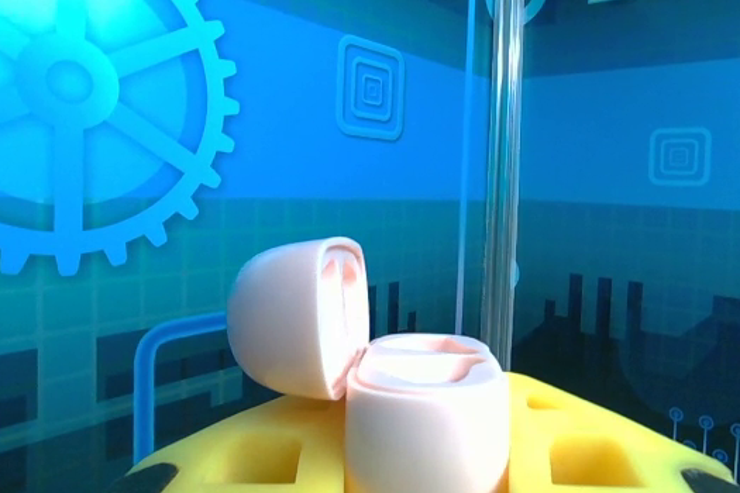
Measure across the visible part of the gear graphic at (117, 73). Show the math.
True span ≈ 17.4 cm
Endpoints: (13, 73), (233, 73)
Span in the image = 233 - 13 = 220 px
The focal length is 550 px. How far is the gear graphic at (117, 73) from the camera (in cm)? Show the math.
Distance = focal length · true span / span in the image = 550 · 17.4 / 220 = 43.5 cm
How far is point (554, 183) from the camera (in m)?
0.829
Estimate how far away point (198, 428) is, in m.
0.502
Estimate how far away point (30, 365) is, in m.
0.397
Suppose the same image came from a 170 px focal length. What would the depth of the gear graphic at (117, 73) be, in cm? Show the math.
Distance = focal length · true span / span in the image = 170 · 17.4 / 220 = 13.4 cm
